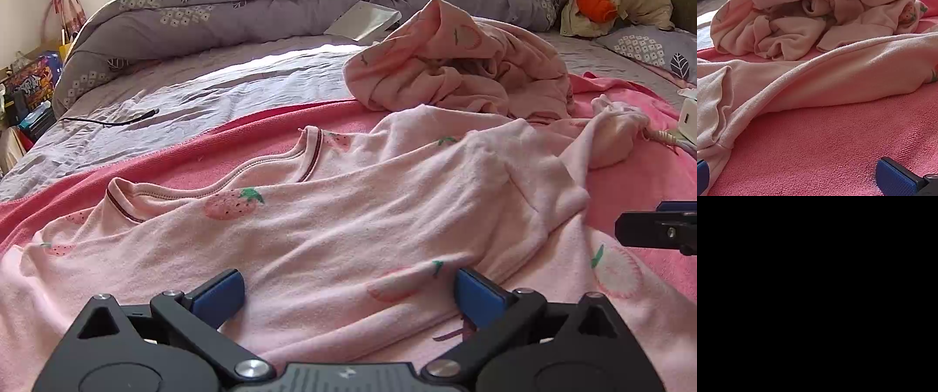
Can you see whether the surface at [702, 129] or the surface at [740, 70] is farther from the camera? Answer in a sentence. It would be the surface at [740, 70].
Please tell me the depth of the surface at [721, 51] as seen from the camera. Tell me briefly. 352 millimetres.
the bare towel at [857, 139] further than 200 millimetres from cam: nope
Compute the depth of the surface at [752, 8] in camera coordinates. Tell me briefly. Roughly 335 millimetres from the viewpoint.
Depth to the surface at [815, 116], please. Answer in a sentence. I'd say 198 millimetres.
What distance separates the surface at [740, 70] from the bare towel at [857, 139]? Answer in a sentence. It's about 116 millimetres.
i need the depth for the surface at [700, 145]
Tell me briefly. About 166 millimetres from the camera.
